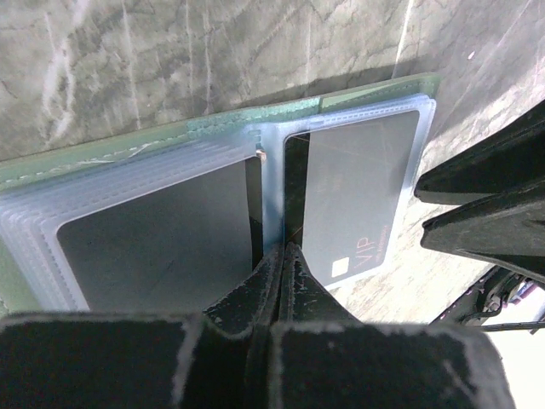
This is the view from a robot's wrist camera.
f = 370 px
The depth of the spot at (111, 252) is 4.0 inches.
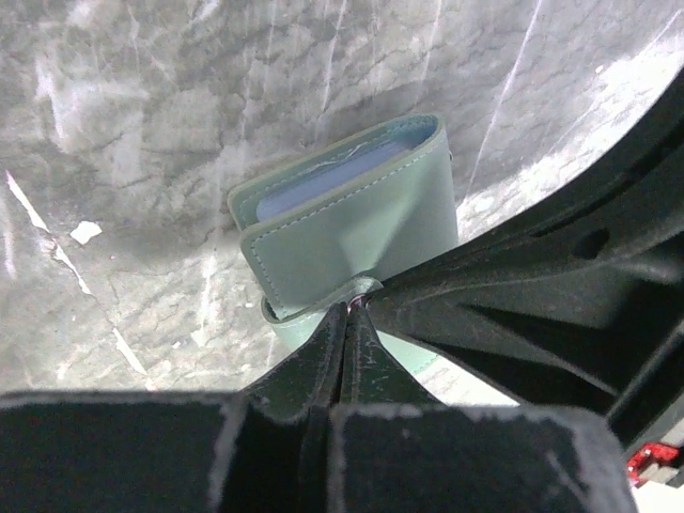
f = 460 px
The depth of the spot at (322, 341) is 4.3 inches.
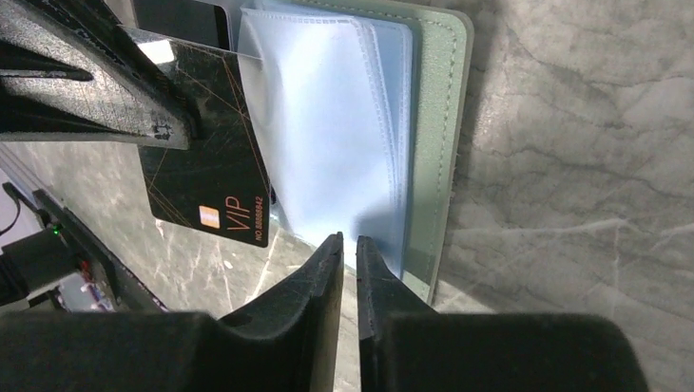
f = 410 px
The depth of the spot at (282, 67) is 5.0 inches.
